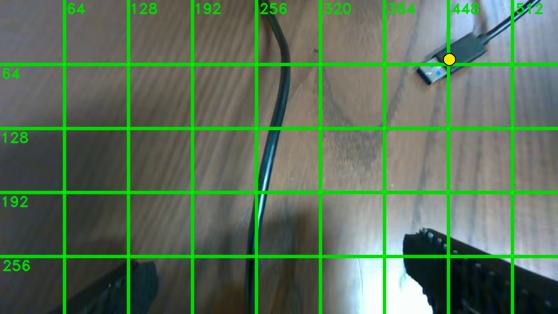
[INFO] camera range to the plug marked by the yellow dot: 16.5 cm
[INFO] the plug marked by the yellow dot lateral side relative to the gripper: right
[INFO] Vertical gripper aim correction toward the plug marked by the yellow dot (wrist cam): up
